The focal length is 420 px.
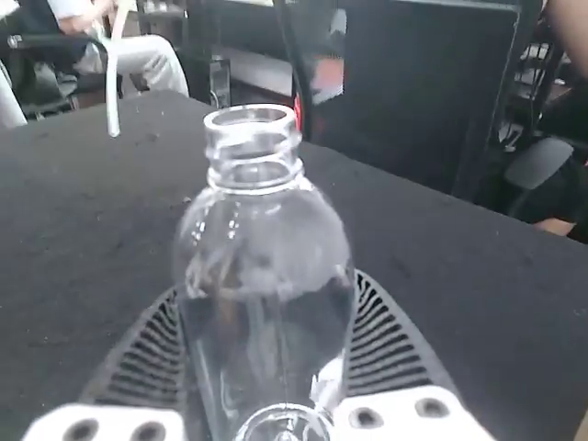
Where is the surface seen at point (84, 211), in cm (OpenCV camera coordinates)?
(-20.0, -0.4, 41.1)

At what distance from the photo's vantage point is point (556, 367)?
27.9cm

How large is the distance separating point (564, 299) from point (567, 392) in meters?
0.089

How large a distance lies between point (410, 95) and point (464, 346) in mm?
539

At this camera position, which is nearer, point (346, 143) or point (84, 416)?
point (84, 416)

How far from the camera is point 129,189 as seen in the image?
450mm

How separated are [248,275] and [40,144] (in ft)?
1.699

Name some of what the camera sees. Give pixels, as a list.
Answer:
- thin white tube (113, 92)

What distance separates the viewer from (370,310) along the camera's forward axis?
0.423 feet

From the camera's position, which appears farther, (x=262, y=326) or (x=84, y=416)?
(x=262, y=326)

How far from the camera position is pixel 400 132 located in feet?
2.535

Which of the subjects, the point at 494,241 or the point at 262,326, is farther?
the point at 494,241

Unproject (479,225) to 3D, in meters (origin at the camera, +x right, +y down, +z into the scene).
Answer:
(0.186, 0.010, 0.409)

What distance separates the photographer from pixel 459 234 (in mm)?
395

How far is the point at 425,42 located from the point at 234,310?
2.190 ft

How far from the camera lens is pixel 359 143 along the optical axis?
2.775ft

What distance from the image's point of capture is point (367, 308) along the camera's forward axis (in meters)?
0.130

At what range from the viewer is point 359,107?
2.660 ft
